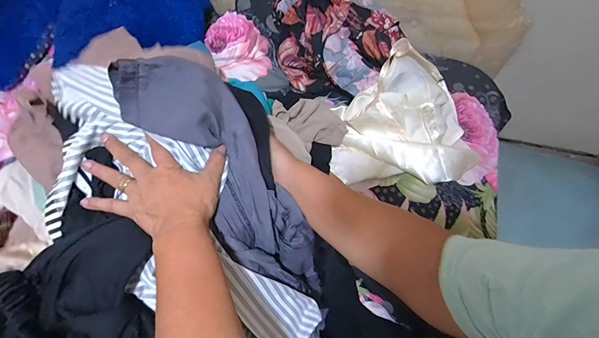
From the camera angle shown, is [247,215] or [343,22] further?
[343,22]

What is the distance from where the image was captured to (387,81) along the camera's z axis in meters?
0.63

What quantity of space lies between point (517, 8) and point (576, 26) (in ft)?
0.73

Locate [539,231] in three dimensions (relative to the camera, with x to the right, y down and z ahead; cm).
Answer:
(110.8, 28.6, 136.8)

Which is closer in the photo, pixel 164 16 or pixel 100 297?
pixel 100 297

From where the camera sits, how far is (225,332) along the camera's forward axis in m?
0.26

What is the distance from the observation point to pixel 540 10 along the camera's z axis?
0.84m

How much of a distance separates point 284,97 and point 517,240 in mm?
1359

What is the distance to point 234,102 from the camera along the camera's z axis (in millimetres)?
408

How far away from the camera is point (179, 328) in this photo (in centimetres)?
25.4

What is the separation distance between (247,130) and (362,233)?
197mm

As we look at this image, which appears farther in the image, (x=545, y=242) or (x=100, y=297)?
(x=545, y=242)

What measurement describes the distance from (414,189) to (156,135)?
52.1 cm

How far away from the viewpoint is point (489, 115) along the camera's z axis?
0.76m

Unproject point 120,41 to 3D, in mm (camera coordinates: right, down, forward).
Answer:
(-314, -223, 557)

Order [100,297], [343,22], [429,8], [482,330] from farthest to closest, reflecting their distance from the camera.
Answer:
[429,8], [343,22], [100,297], [482,330]

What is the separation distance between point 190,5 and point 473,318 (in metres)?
0.82

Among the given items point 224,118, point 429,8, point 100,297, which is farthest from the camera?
point 429,8

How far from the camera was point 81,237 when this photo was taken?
35.8 cm

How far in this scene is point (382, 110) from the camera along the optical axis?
649mm

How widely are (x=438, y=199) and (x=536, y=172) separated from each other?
39.15 inches

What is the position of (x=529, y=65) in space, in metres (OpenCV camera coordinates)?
(0.822, -0.370, 1.069)

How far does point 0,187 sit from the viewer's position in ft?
1.64
